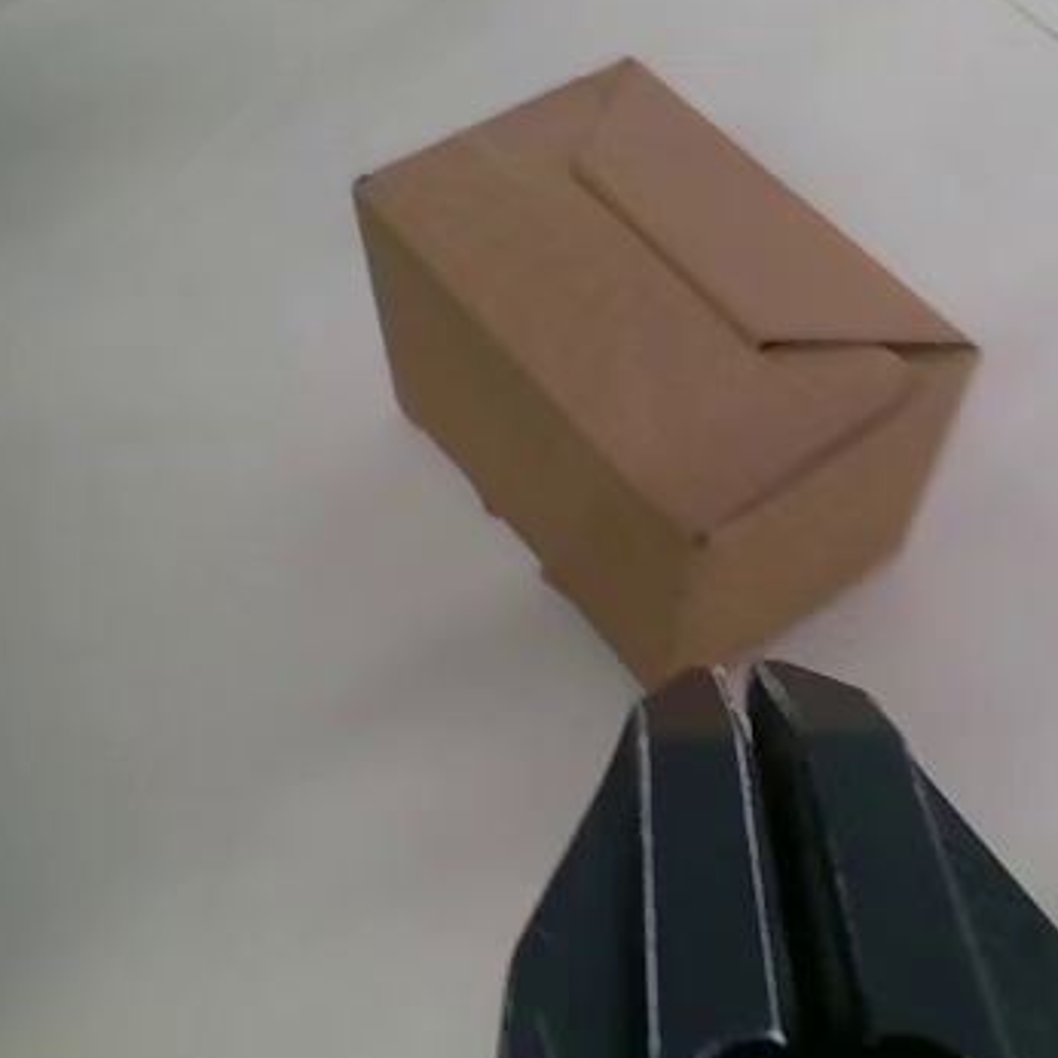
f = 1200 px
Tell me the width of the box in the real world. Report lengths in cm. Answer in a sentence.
The breadth of the box is about 11 cm.
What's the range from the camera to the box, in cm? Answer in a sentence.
Looking through the camera, the box is about 19 cm away.
